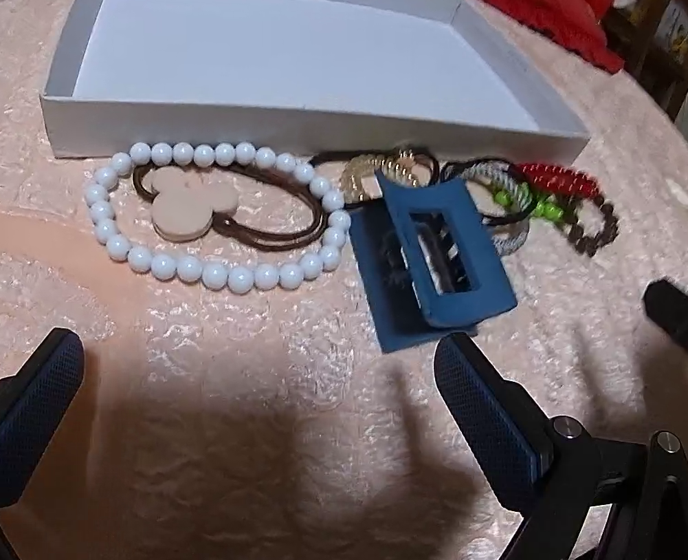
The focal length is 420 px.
- is the point at column 598, row 250 further away than 10 cm from cam
Yes or no?
= Yes.
- Could you estimate how far the empty white box @ column 194, row 119 is from the camera? Measure in cm. Just the number.
= 15.4
- So how far away from us is the point at column 237, row 490 in this picture? Measure in cm. Just the number.
= 11.4
